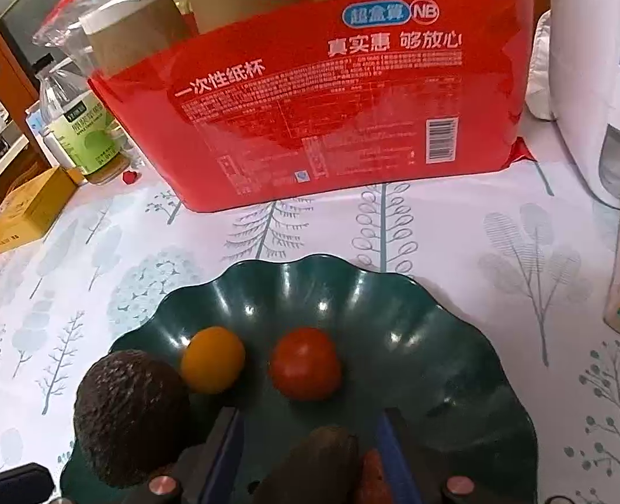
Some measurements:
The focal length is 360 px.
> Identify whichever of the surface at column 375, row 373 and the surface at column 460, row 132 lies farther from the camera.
The surface at column 460, row 132.
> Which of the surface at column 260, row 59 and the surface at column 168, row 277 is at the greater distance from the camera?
The surface at column 168, row 277.
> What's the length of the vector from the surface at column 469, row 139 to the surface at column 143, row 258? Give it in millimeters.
Approximately 268mm.
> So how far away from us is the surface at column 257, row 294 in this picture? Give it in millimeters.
Approximately 196mm.
